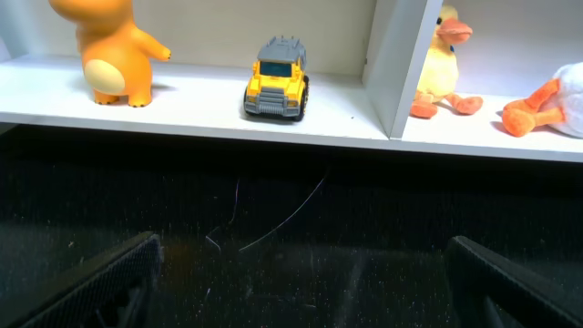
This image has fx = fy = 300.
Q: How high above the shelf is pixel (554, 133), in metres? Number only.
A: 0.000
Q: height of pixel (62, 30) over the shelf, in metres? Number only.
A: 0.037
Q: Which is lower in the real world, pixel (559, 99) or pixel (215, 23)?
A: pixel (559, 99)
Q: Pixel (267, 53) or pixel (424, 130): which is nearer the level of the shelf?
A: pixel (424, 130)
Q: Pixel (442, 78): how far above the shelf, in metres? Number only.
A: 0.042
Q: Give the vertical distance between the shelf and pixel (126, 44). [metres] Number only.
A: 0.066
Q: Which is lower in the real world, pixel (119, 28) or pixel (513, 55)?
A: pixel (513, 55)
